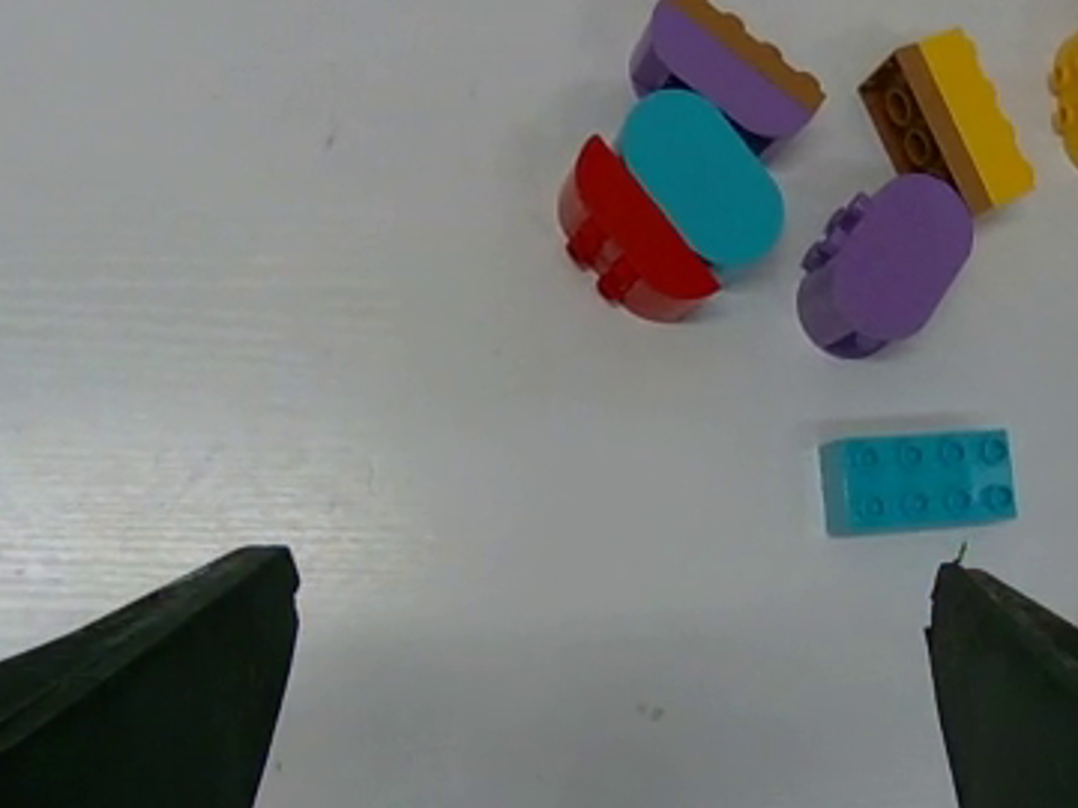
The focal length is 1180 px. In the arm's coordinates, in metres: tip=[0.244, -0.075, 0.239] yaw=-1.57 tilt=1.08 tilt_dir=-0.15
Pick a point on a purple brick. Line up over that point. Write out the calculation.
Purple brick: at (887, 255)
Where the gripper would land: (440, 630)
Offset right in the image ≈ 0.138 m
Offset up in the image ≈ 0.125 m
Image right, in the arm's axes = (cos(yaw), sin(yaw)) = (cos(-1.57), sin(-1.57)) = (0.001, -1.000)
Image up, in the arm's axes = (-sin(yaw), cos(yaw)) = (1.000, 0.001)
Move = offset right · image right + offset up · image up = 0.138 · (0.001, -1.000) + 0.125 · (1.000, 0.001) = (0.125, -0.138) m
Target = tip + move = (0.244, -0.075) + (0.125, -0.138) = (0.369, -0.213) m
Distance to move = √(0.125² + (-0.138)²) = 0.186 m
Lined up before the move (within 0.02 m)? 0.186 ≥ 0.02, so no
